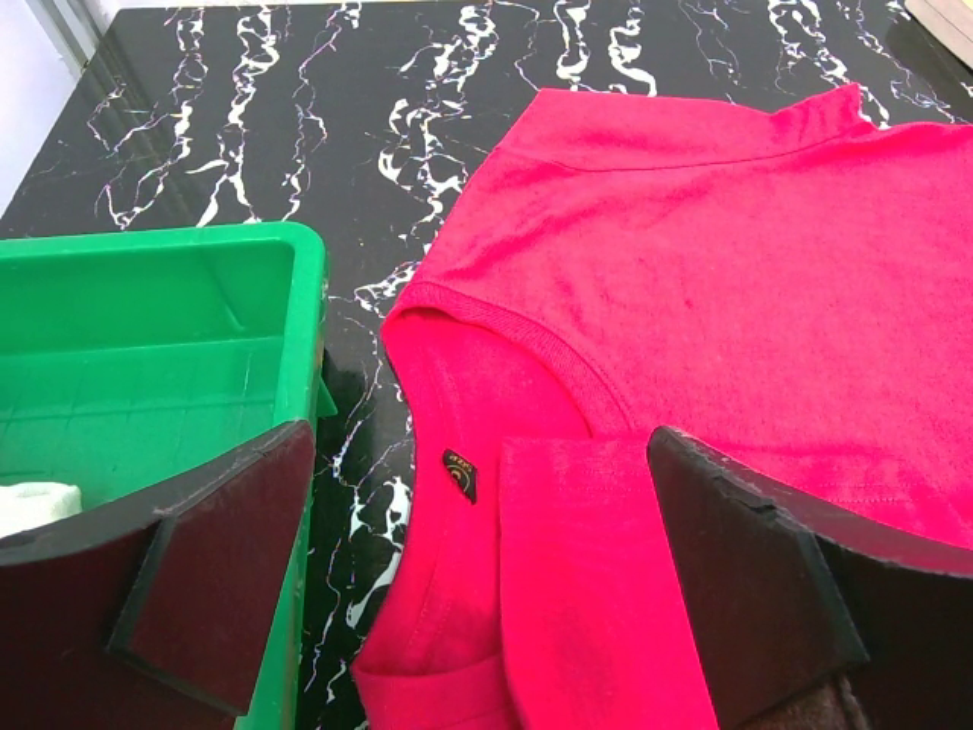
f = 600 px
Operator: Given that the small dark size label won't move, must the red cloth located at (741, 277) go left or right to reach it?
Robot: Left.
Operator: To get the small dark size label onto the red cloth located at (741, 277), is the required image direction down or up?
Robot: Up.
Operator: Can you tell me whether moving the gripper 2.7cm forward would bring its fingertips beyond the small dark size label? (yes/no)
Robot: No.
